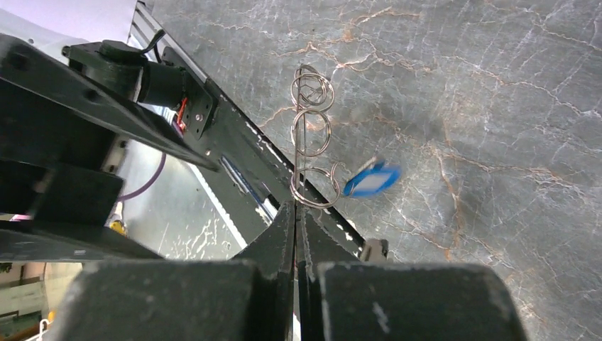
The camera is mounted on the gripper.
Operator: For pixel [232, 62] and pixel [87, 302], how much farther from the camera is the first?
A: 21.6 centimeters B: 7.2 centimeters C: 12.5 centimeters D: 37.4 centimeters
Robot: D
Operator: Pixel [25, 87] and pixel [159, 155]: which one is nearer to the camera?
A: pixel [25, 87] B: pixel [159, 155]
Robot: A
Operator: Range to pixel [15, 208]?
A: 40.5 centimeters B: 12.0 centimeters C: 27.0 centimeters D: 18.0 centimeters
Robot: D
